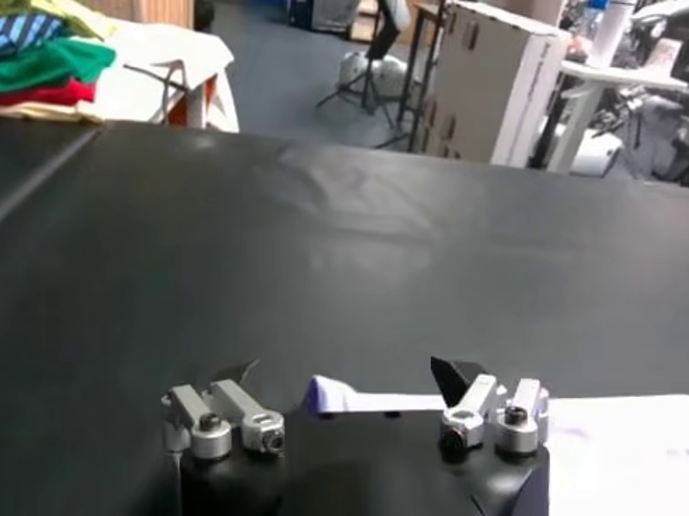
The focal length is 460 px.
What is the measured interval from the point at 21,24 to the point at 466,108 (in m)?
1.27

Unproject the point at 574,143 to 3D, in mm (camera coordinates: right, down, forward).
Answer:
(746, -371, 1512)

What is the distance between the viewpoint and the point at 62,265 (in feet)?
1.03

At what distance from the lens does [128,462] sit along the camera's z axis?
21.2 centimetres

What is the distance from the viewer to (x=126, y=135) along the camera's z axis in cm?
50.3

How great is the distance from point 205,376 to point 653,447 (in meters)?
0.25

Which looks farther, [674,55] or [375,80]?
[375,80]

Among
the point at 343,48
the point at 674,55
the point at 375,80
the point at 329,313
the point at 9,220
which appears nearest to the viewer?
the point at 329,313

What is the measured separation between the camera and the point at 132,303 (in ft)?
0.97

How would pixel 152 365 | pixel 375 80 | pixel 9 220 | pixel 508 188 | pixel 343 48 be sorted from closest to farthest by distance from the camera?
pixel 152 365
pixel 9 220
pixel 508 188
pixel 375 80
pixel 343 48

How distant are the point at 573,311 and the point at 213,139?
40.6 cm

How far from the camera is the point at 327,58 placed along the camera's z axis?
4614 mm

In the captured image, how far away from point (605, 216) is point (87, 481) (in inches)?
20.68

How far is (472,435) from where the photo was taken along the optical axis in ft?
0.52

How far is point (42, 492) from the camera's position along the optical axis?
19.4cm

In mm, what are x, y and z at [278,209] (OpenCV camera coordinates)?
(-61, -44, 421)

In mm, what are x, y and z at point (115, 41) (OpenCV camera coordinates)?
(-420, -398, 829)

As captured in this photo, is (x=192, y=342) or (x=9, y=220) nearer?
(x=192, y=342)

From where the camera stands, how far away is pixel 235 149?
1.679 ft

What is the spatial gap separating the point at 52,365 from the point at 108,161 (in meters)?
0.26

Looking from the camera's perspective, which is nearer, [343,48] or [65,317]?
[65,317]

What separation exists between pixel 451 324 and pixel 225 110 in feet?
3.10

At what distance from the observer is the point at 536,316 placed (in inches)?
13.74
